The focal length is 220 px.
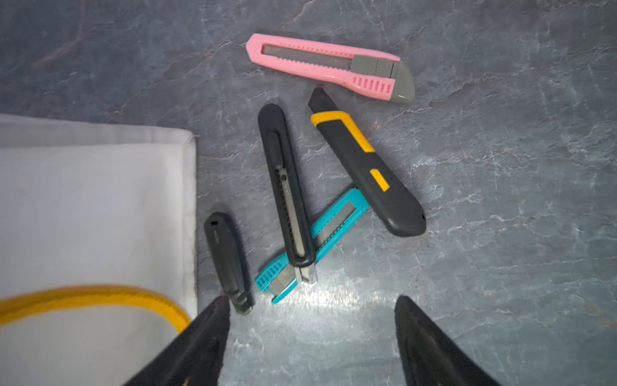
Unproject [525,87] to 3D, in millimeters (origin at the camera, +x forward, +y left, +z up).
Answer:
(179, -180, 78)

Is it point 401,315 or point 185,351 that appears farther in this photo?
point 401,315

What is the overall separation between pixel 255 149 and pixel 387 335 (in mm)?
221

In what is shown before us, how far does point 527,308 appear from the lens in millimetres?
194

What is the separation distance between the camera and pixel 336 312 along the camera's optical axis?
0.736 ft

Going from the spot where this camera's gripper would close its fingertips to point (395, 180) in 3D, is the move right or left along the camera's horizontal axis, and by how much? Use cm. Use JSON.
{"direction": "right", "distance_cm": 7.3}

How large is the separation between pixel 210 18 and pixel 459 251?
1.051ft

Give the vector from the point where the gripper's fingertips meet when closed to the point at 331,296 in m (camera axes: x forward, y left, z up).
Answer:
(0.129, -0.022, -0.054)

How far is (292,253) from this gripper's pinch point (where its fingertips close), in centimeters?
10.9

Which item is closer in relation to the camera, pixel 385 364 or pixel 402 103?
pixel 402 103

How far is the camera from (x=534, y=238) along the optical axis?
7.41 inches

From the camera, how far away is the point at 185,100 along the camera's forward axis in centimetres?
23.0

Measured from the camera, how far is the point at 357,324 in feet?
0.729

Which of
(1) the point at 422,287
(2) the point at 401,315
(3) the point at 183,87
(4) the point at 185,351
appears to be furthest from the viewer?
(3) the point at 183,87

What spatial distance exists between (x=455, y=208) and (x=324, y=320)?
0.166 meters

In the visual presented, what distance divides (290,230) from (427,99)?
16.5cm

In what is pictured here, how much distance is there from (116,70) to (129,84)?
0.81 inches

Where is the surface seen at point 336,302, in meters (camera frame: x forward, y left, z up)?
(0.223, -0.029, -0.110)

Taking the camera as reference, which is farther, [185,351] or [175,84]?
[175,84]

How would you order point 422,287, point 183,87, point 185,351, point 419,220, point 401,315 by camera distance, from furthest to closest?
point 183,87 → point 422,287 → point 419,220 → point 401,315 → point 185,351

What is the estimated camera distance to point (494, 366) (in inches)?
8.02

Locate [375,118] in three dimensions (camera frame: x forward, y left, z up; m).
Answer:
(0.201, -0.062, 0.060)

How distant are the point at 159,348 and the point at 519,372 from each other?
12.91 inches

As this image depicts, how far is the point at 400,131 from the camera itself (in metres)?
0.199

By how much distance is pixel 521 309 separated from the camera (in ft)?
0.641

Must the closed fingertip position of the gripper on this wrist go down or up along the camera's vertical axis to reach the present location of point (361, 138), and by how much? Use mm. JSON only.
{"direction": "up", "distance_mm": 91}

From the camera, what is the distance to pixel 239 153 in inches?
8.92
